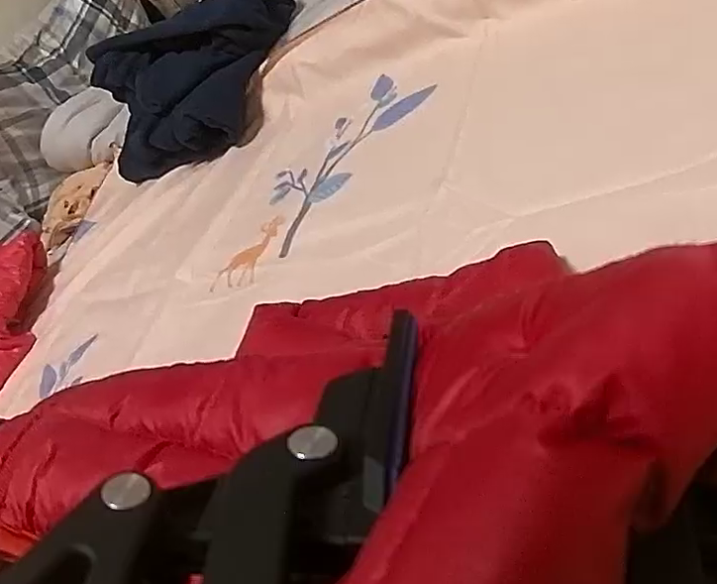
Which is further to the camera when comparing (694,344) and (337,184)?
(337,184)

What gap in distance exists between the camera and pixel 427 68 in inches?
21.13

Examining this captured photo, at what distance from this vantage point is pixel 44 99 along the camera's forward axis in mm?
1040

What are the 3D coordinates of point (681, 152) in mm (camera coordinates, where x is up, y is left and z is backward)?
(69, -169, -281)

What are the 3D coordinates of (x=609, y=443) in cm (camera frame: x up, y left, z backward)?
(-2.0, -3.0, -7.0)

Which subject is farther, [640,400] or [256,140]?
[256,140]

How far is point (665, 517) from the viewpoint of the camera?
0.223 feet

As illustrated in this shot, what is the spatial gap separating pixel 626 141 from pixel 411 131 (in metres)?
0.20

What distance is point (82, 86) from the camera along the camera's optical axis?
113.0 centimetres

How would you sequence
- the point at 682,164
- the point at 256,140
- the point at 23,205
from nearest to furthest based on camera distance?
the point at 682,164
the point at 256,140
the point at 23,205

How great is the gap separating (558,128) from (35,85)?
106.0cm

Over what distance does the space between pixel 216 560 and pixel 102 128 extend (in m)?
0.97

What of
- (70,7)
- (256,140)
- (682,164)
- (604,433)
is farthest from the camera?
(70,7)

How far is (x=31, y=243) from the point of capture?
760 mm

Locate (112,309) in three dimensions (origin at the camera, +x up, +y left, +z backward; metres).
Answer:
(-0.027, 0.253, -0.593)

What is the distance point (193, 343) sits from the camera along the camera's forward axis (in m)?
0.45

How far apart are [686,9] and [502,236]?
22.3 centimetres

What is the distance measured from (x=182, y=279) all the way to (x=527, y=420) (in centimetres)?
50.0

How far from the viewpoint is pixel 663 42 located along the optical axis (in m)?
0.35

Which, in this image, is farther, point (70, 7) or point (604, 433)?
point (70, 7)

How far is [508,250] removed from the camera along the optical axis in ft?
0.90

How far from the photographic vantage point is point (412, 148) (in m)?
0.45

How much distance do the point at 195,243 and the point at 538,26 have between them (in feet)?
1.22
